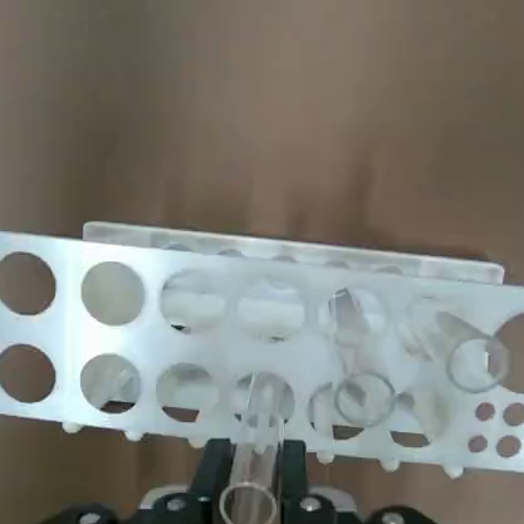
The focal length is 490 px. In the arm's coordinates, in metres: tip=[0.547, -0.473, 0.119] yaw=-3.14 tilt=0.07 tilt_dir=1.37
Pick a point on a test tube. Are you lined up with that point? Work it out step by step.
Test tube: at (249, 508)
Going straight down, the gripper lands at: (257, 466)
Error right in the image ≈ 0.000 m
Error up in the image ≈ 0.002 m
Image right, in the arm's axes = (cos(yaw), sin(yaw)) = (cos(-3.14), sin(-3.14)) = (-1.000, -0.002)
Image up, in the arm's axes = (-sin(yaw), cos(yaw)) = (0.002, -1.000)
Move = error right × image right + error up × image up = 0.000 × (-1.000, -0.002) + 0.002 × (0.002, -1.000) = (0.000, -0.002) m
New position = tip + move = (0.547, -0.473) + (0.000, -0.002) = (0.547, -0.475) m
Length of the move = √(0.000² + (-0.002)²) = 0.002 m
Lined up (within 0.02 m)? 0.002 < 0.02, so yes
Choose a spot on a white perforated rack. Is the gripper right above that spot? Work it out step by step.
White perforated rack: at (187, 308)
Going straight down, the gripper lands at: (257, 466)
Error right in the image ≈ -0.027 m
Error up in the image ≈ 0.045 m
Image right, in the arm's axes = (cos(yaw), sin(yaw)) = (cos(-3.14), sin(-3.14)) = (-1.000, -0.002)
Image up, in the arm's axes = (-sin(yaw), cos(yaw)) = (0.002, -1.000)
Move = error right × image right + error up × image up = -0.027 × (-1.000, -0.002) + 0.045 × (0.002, -1.000) = (0.027, -0.045) m
New position = tip + move = (0.547, -0.473) + (0.027, -0.045) = (0.574, -0.518) m
Length of the move = √(0.027² + (-0.045)²) = 0.052 m
Lined up (within 0.02 m)? 0.052 ≥ 0.02, so no
